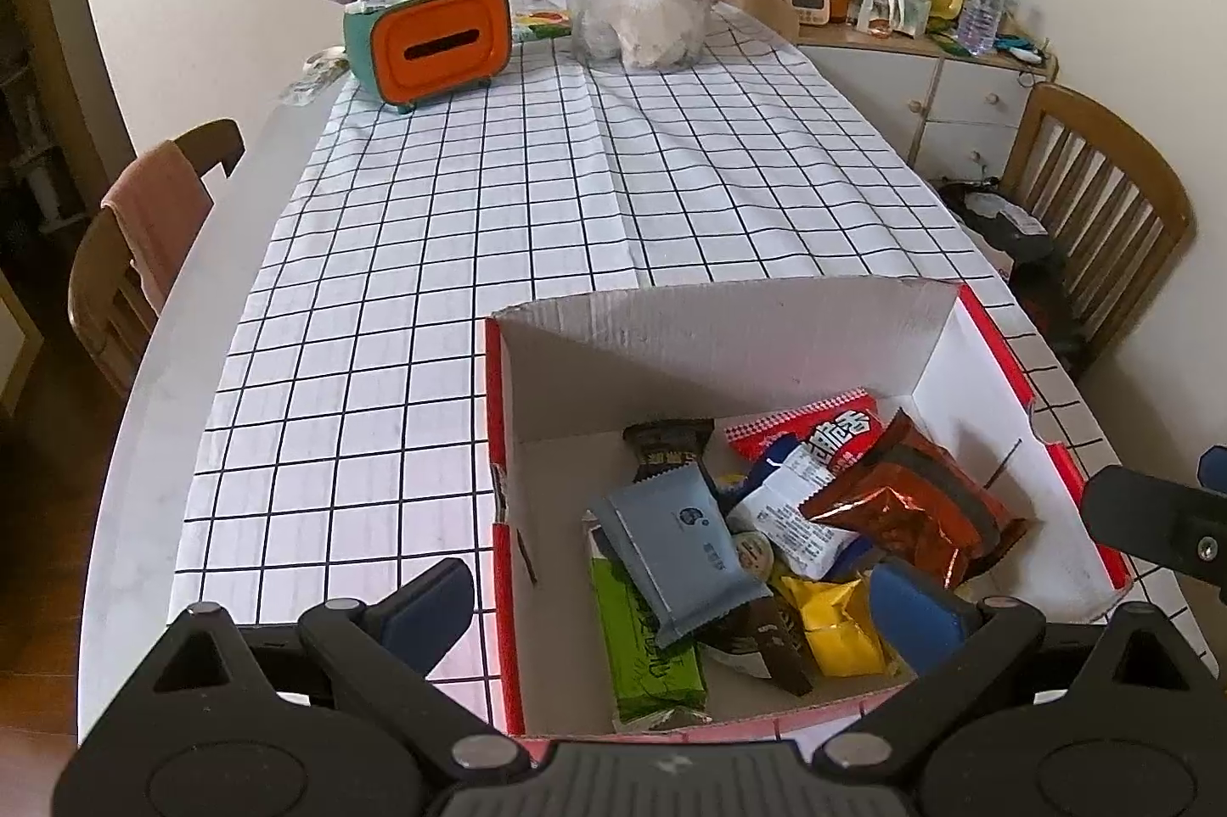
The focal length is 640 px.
Prompt: Could you tell me the width of the grey-blue packet at [667, 530] (millimeters)?
Response: 54

Prompt: How far apart are the cardboard box at [577, 370] and the green packet at [658, 687] in real space, point to point (millimeters)?
Response: 178

Prompt: If I'm looking through this camera, how far away is the green packet at [658, 687] (millimeters)?
Response: 285

Prompt: What's the camera depth reading for the grey-blue packet at [667, 530] (millimeters)?
Response: 316

